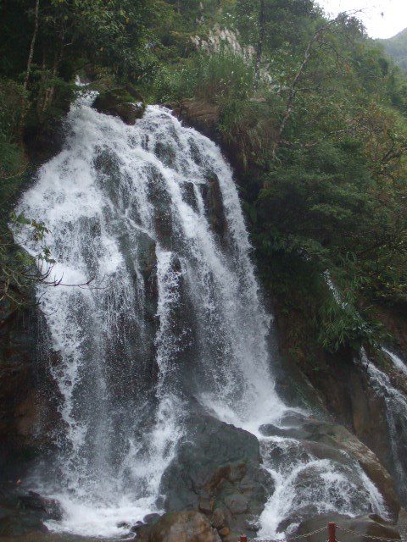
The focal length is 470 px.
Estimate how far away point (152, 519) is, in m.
5.92
